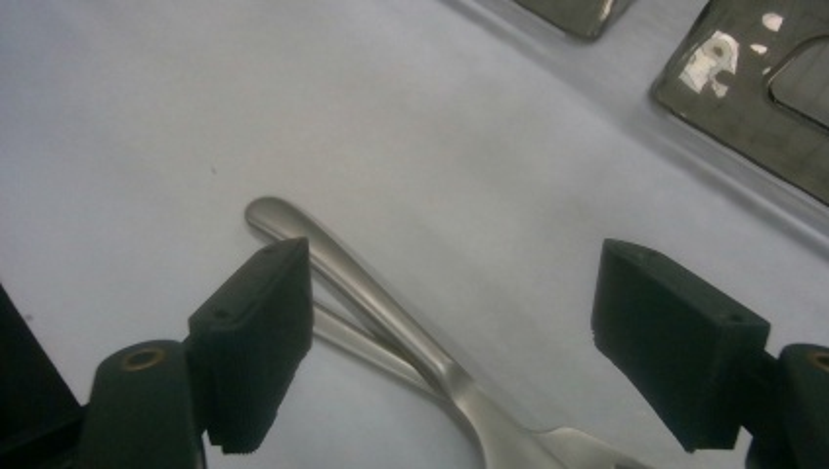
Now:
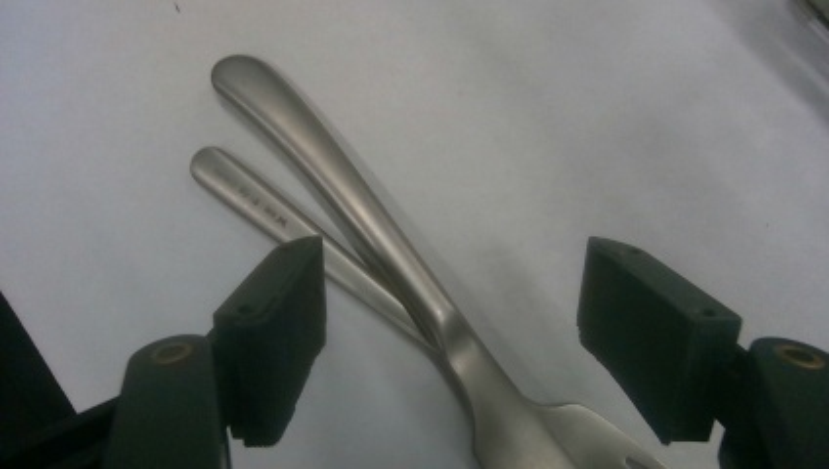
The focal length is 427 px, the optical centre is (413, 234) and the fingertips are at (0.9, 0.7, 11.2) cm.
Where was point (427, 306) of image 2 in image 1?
[430, 362]
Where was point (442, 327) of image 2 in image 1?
[445, 376]
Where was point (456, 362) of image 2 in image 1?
[461, 403]
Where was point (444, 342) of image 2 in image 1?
[449, 389]
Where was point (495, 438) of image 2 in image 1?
[504, 464]
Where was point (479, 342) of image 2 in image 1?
[477, 384]
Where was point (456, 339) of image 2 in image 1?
[458, 383]
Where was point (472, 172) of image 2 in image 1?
[449, 256]
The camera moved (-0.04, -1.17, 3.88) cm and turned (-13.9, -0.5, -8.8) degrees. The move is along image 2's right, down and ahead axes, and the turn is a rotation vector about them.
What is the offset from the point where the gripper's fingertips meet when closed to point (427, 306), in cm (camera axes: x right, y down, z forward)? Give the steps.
Same point in image 1: (430, 362)
Lens distortion: small
With the camera's turn undone = (430, 362) rotated by (13.9, 0.5, 8.8) degrees = (422, 256)
Parallax in y = 256 − 306 = -50 px
Pixels from centre = 256 − 234 = 22 px
Depth = (focal length × move down − pixels from centre × move ahead) / parallax = (427 × (-1.17) − 22 × 3.88) / (-50) = (-499.59 − 85.36) / (-50) = -584.95 / (-50) = 11.7 cm
Right of the camera = (x − centre x) × depth / focal length = (427 − 413) × 11.7 / 427 = 0.4 cm
Down from the camera = (y − centre y) × depth / focal length = (306 − 234) × 11.7 / 427 = 2.0 cm
Offset = (right, down, depth) − fingertips = (0.4, 2.0, 11.7) − (0.9, 0.7, 11.2) = (-0.5, 1.3, 0.5) cm
Would closing now pinch that exact spot? maybe
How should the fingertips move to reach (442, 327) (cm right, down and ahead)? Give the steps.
Same point in image 1: (445, 376)
Lens distortion: small
With the camera's turn undone = (445, 376) rotated by (13.9, 0.5, 8.8) degrees = (434, 271)
Parallax in y = 271 − 327 = -56 px
Pixels from centre = 271 − 234 = 37 px
Depth = (focal length × move down − pixels from centre × move ahead) / parallax = (427 × (-1.17) − 37 × 3.88) / (-56) = (-499.59 − 143.56) / (-56) = -643.15 / (-56) = 11.5 cm
Right of the camera = (x − centre x) × depth / focal length = (442 − 413) × 11.5 / 427 = 0.8 cm
Down from the camera = (y − centre y) × depth / focal length = (327 − 234) × 11.5 / 427 = 2.5 cm
Offset = (right, down, depth) − fingertips = (0.8, 2.5, 11.5) − (0.9, 0.7, 11.2) = (-0.1, 1.8, 0.3) cm
Would closing now pinch that exact spot? no
